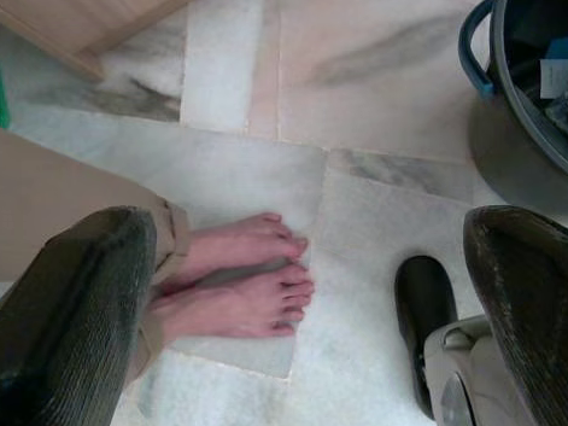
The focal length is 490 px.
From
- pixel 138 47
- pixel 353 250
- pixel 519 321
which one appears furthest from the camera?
pixel 138 47

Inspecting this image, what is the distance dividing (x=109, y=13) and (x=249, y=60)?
0.658ft

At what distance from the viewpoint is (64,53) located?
67.1 cm

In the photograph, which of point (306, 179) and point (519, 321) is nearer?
point (519, 321)

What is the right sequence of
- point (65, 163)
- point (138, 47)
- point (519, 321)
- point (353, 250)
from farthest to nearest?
point (138, 47)
point (353, 250)
point (65, 163)
point (519, 321)

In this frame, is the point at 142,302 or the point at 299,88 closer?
the point at 142,302

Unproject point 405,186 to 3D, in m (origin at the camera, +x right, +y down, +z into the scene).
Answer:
(0.159, -0.036, 0.645)

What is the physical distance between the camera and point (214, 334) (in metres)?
0.67

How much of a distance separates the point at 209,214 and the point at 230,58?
233 millimetres

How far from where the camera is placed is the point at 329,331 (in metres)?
0.64

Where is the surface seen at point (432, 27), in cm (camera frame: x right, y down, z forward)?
(20.4, -25.6, 66.4)

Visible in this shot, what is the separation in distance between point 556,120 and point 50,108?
73.3 cm

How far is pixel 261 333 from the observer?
0.64 m

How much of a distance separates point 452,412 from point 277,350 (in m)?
0.33

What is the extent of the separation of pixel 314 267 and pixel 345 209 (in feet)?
0.28

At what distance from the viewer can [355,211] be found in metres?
0.65

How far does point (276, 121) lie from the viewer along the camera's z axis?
0.69m

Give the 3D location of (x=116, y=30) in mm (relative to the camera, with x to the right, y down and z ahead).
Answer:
(-239, -260, 683)

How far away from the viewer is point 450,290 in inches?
23.54

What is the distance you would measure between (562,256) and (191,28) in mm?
746

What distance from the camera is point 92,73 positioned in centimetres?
73.7

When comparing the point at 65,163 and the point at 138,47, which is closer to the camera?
the point at 65,163

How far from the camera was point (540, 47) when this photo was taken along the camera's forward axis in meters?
0.60
